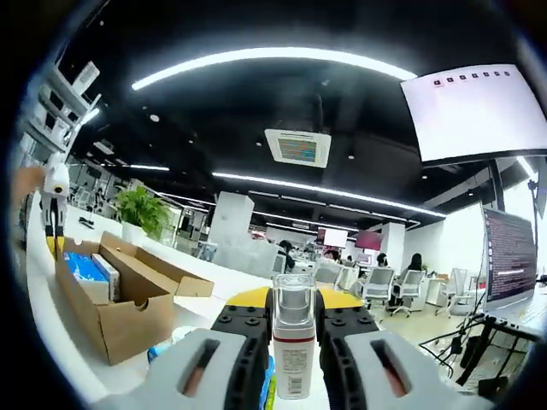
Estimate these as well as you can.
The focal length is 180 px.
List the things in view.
bottle, gripper, cardboard box, plant, monitors, office chairs, desks, people, ceiling lights

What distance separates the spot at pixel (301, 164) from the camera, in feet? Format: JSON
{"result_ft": 11.5}

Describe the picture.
A wide fisheye view of a bright office with a black ceiling shows a gripper at a clear bottle, with an open cardboard box on a white table to the left and desks, chairs and screens behind.

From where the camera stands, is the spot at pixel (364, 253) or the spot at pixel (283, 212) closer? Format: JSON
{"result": "spot at pixel (364, 253)"}

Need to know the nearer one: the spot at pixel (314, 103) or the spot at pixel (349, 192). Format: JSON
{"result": "spot at pixel (314, 103)"}

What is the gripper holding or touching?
A clear plastic bottle with a white cap is between the gripper's jaws.

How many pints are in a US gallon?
8 pints

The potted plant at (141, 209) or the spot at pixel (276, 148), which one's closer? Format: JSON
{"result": "potted plant at (141, 209)"}

